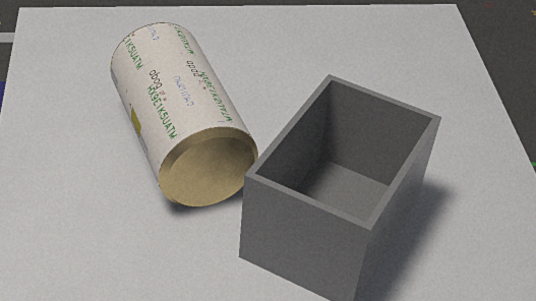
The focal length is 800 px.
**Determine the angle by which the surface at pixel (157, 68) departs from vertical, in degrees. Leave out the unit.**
69

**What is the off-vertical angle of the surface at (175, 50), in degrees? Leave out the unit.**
82

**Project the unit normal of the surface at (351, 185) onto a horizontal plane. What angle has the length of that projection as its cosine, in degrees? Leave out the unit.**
90

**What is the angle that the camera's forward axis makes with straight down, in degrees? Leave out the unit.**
47

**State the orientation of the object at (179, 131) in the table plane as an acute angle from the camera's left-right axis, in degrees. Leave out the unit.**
67

